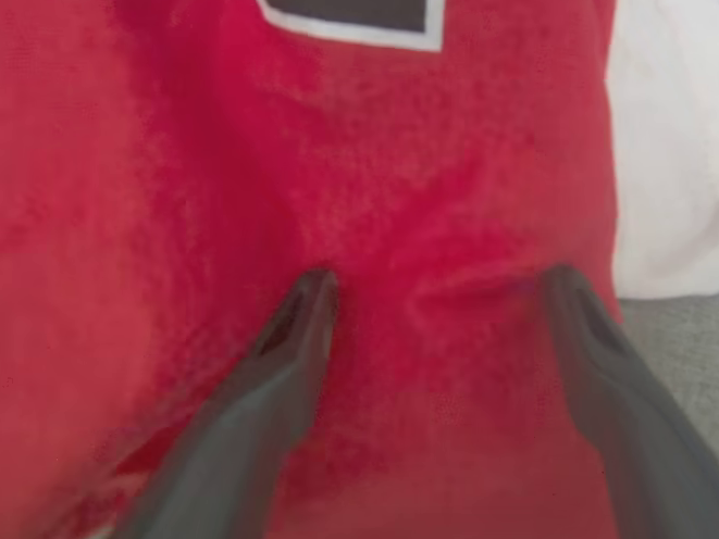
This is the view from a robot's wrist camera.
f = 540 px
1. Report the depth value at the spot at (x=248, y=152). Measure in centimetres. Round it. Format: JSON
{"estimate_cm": 11}
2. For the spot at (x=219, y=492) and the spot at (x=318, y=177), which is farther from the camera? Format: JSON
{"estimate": "spot at (x=318, y=177)"}
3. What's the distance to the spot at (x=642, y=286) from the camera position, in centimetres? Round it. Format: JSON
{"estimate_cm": 12}
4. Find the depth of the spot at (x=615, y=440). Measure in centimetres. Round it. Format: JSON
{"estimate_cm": 7}
